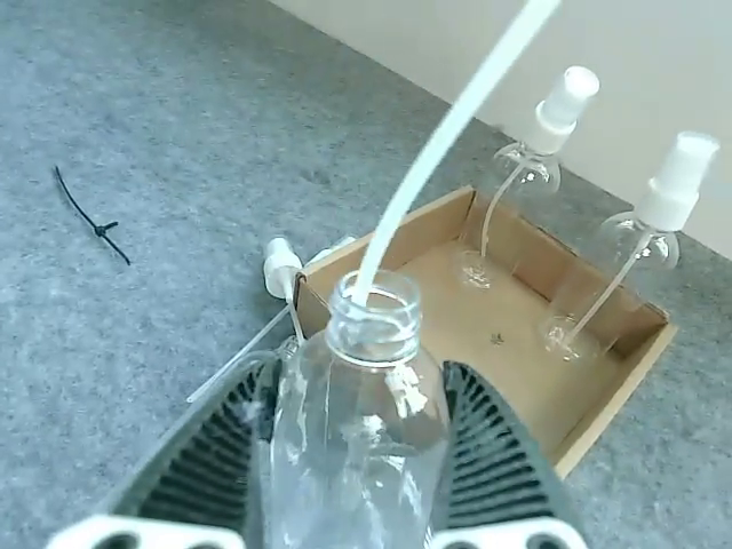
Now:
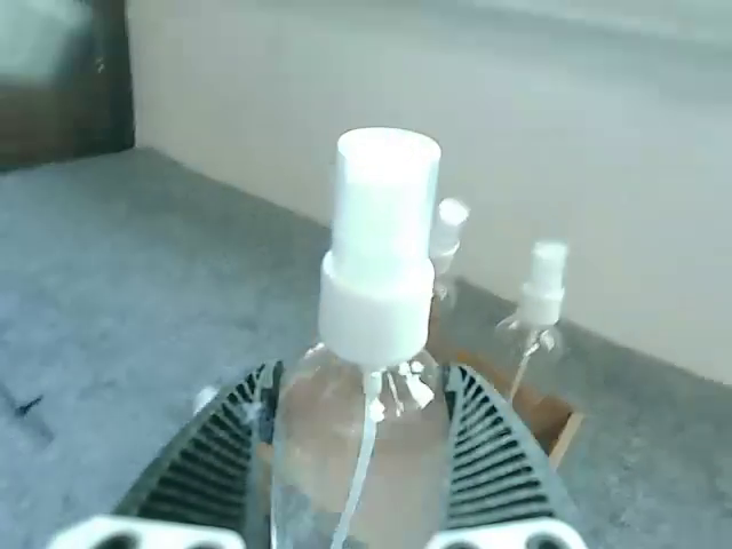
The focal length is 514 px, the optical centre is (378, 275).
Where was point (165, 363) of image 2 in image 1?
[237, 205]
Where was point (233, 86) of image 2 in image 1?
out of view
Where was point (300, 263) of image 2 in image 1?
[377, 119]
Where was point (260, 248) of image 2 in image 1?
[335, 96]
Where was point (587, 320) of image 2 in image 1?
[684, 223]
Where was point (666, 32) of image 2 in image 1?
out of view
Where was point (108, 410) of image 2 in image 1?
[181, 244]
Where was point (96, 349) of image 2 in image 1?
[168, 181]
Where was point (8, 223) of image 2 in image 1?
[76, 35]
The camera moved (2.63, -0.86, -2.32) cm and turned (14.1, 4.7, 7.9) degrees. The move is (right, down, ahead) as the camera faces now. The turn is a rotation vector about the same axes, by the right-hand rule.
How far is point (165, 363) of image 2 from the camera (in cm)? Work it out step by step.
In image 1: (237, 205)
Lens distortion: small
Corrected for the turn = (237, 205) rotated by (-14.1, -4.7, -7.9) degrees = (190, 355)
Parallax in x = 190 - 165 = 25 px
Pixels from centre = 190 - 378 = -188 px
Depth = (focal length × move right - pixels from centre × move ahead) / parallax = (514 × 2.63 - (-188) × (-2.32)) / 25 = (1351.82 - 436.16) / 25 = 915.66 / 25 = 36.6 cm
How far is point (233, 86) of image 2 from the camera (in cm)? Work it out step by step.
In image 1: out of view, so can't triangulate
Estimated depth ≈ 61.1 cm
